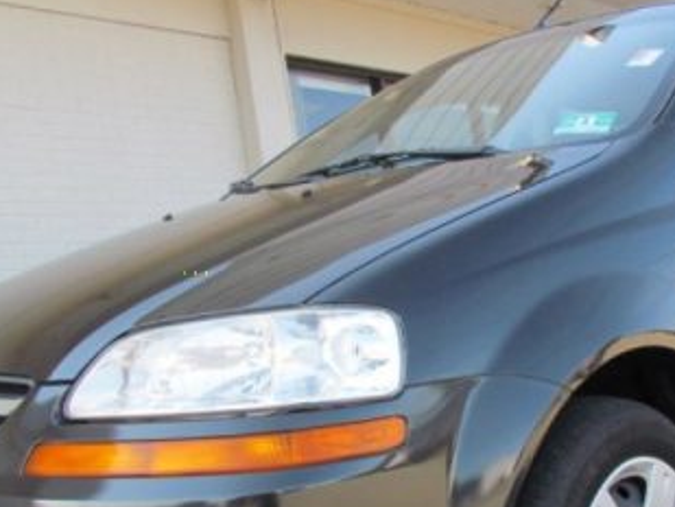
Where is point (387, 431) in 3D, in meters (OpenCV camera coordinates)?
(0.08, 0.28, 1.53)

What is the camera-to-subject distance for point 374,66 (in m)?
8.20

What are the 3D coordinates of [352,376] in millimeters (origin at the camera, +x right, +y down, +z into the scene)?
(24, 196, 1564)

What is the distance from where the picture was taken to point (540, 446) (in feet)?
5.62

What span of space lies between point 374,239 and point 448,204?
0.20 m

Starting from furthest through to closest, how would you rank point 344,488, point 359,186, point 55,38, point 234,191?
point 55,38 → point 234,191 → point 359,186 → point 344,488

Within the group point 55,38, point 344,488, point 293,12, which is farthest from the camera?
point 293,12

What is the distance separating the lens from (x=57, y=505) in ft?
5.18

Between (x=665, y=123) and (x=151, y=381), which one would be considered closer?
(x=151, y=381)

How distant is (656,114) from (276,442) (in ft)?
4.11

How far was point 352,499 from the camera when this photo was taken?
4.90ft

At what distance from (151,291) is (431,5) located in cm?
719

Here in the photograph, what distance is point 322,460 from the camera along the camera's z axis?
59.1 inches

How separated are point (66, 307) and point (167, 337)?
395 mm

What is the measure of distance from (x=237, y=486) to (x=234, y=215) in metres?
1.07

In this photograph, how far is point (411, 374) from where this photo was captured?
1576mm

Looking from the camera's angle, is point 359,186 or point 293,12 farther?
point 293,12

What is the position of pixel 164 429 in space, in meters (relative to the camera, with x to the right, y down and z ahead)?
(-0.27, 0.28, 1.56)

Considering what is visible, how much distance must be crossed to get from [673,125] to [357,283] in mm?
981

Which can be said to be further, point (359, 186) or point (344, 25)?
point (344, 25)

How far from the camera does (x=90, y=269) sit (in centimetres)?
224

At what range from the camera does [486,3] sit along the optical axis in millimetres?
8751

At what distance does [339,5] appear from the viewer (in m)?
7.96
